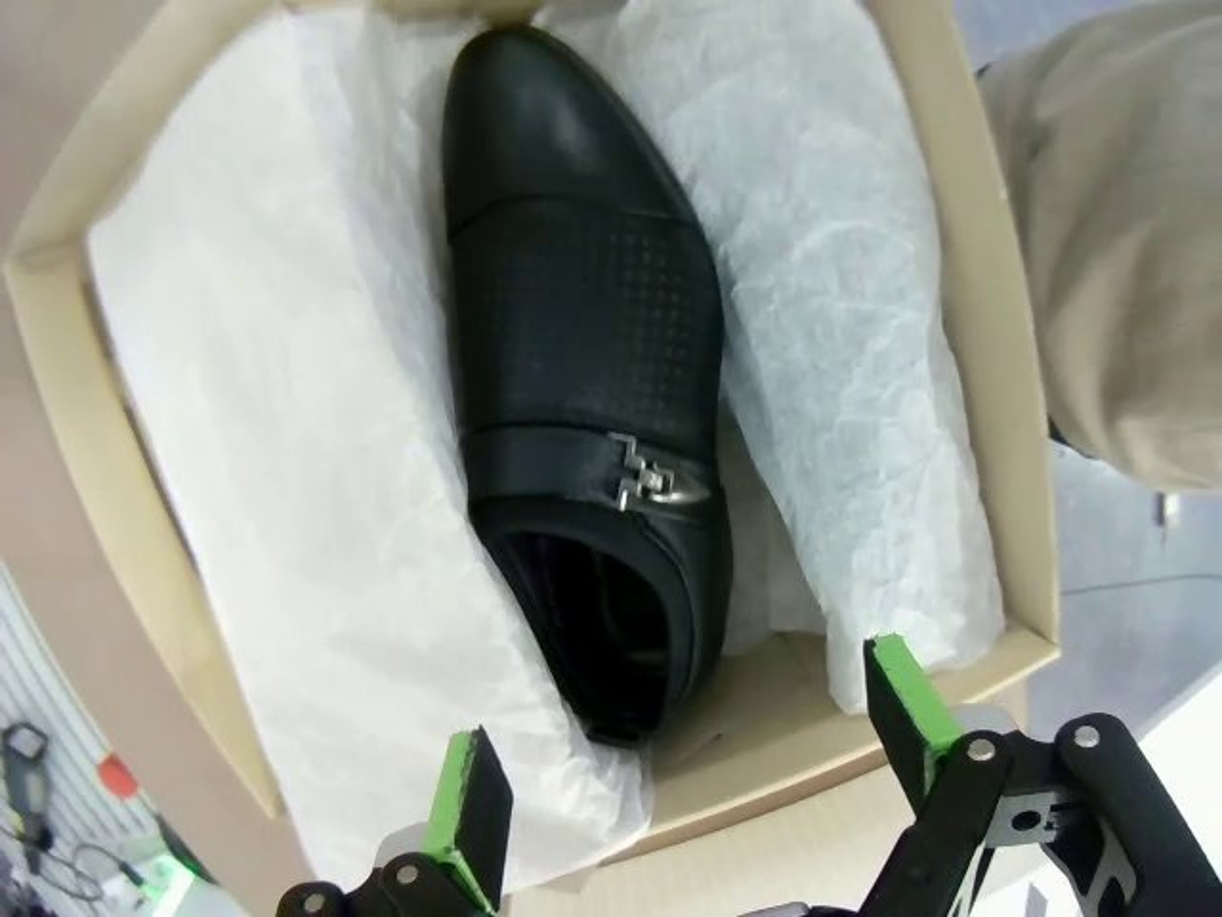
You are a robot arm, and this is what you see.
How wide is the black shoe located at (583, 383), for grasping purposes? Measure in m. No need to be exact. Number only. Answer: 0.09
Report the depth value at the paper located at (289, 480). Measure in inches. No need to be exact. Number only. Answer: 9
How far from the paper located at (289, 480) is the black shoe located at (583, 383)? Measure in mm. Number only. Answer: 120
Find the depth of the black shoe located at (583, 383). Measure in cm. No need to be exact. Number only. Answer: 21
